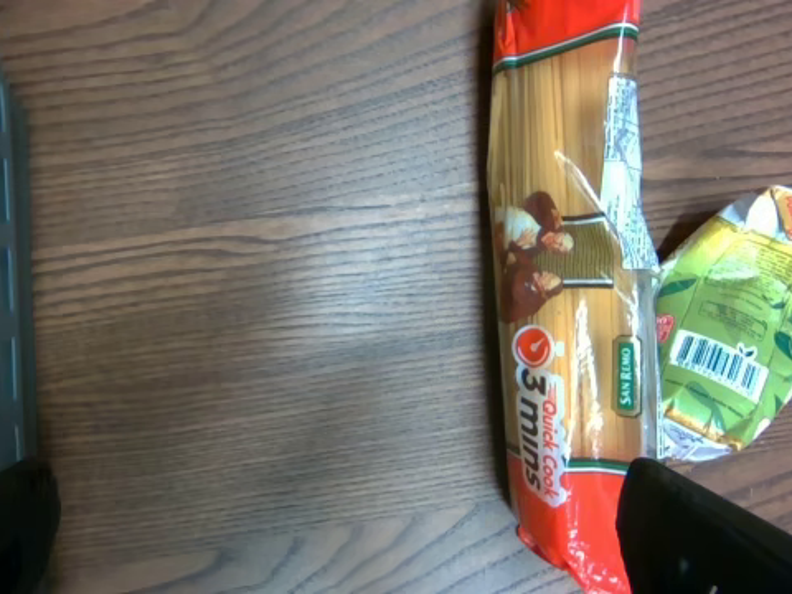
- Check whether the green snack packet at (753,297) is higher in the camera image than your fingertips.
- yes
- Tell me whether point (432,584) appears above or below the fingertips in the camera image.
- below
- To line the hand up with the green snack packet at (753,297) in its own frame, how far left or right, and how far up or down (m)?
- right: 0.188 m / down: 0.031 m
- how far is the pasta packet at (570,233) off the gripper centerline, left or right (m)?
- right: 0.102 m
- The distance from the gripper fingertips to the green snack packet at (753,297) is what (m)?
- 0.236 m
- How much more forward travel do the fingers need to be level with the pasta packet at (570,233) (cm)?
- 14.3 cm
